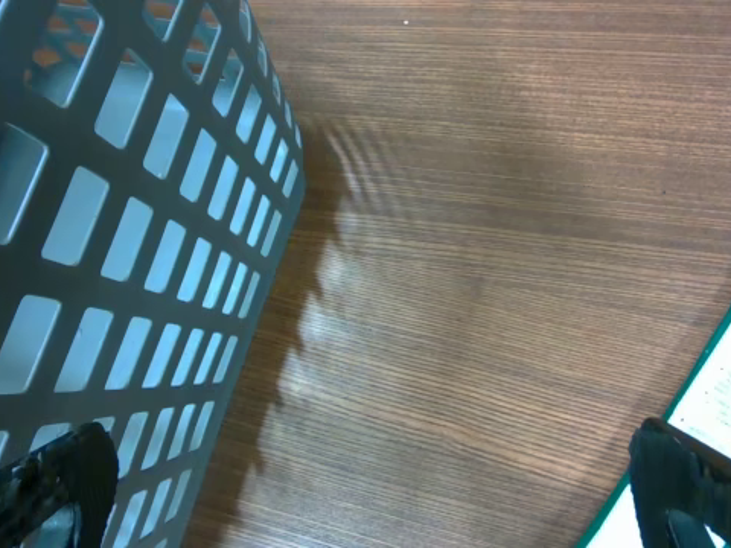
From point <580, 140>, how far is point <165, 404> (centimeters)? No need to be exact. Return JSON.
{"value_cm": 28}
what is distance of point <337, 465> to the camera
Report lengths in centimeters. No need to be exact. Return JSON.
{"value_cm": 29}
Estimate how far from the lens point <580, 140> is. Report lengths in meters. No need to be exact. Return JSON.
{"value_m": 0.31}
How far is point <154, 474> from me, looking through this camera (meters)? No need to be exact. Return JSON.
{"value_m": 0.22}
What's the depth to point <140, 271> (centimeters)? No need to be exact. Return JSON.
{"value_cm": 17}
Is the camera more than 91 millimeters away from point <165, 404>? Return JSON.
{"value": true}
